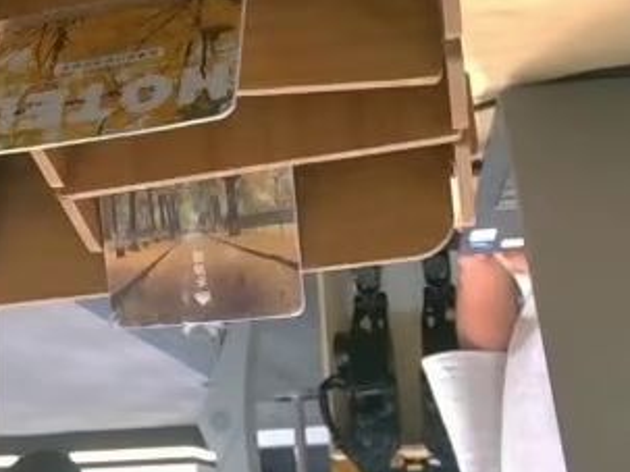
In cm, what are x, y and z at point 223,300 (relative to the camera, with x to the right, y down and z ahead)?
(-2.4, 1.7, 23.0)

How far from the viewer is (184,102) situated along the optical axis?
156 mm

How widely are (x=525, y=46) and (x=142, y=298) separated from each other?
253mm

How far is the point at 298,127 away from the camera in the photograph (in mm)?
211

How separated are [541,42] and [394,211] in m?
0.216

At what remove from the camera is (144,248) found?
0.751ft

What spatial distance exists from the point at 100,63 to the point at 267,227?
7.3cm

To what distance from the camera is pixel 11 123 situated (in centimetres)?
16.0

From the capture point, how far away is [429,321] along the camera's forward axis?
2327mm

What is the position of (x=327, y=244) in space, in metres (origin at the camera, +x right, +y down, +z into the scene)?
(0.002, 0.002, 0.231)

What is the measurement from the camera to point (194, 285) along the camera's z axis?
0.753 ft

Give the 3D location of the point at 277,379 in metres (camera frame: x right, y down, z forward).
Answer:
(-0.156, 0.575, 3.573)

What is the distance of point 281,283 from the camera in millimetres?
229

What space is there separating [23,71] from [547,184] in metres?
0.287

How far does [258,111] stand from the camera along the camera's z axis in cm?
21.3

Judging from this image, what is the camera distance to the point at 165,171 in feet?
0.694

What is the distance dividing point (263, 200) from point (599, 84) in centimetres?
26.9

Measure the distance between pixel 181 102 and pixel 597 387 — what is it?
240mm
